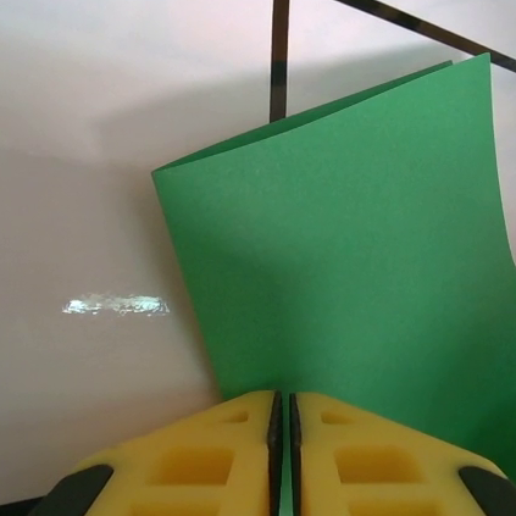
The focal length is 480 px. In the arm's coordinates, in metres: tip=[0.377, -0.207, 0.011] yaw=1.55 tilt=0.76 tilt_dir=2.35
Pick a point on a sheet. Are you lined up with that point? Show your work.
Sheet: pixel (367, 260)
Going straight down, the gripper lands at: (277, 409)
Offset right in the picture ≈ 0.019 m
Offset up in the picture ≈ 0.030 m
Picture right, in the arm's axes = (cos(yaw), sin(yaw)) = (cos(1.55), sin(1.55)) = (0.021, 1.000)
Picture up, in the arm's axes = (-sin(yaw), cos(yaw)) = (-1.000, 0.021)
Move = offset right × picture right + offset up × picture up = 0.019 × (0.021, 1.000) + 0.030 × (-1.000, 0.021) = (-0.030, 0.020) m
Goal = tip + move = (0.377, -0.207) + (-0.030, 0.020) = (0.347, -0.187) m
Distance to move = √((-0.030)² + 0.020²) = 0.036 m
Lined up (within 0.02 m)? 0.036 ≥ 0.02, so no
